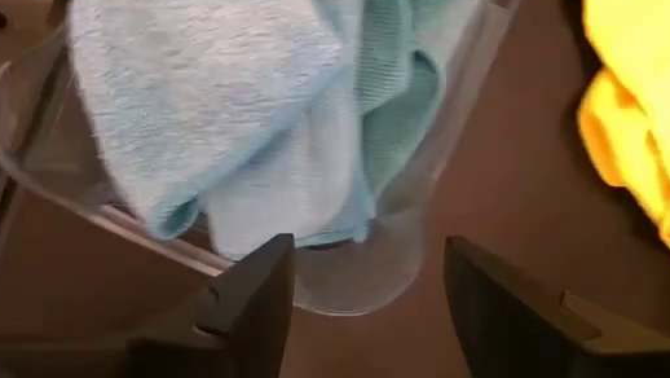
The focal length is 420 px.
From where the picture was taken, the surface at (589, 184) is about 277 mm away.
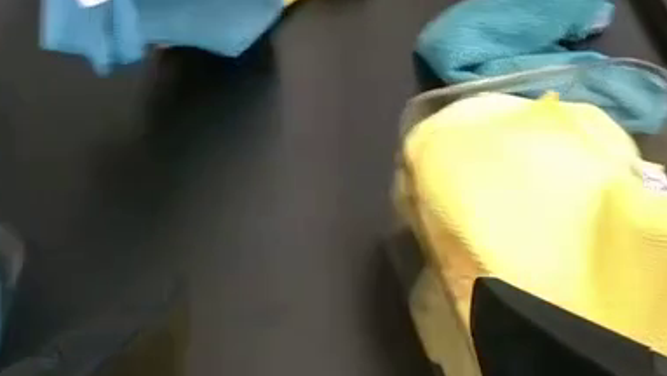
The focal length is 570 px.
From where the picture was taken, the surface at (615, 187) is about 249 mm away.
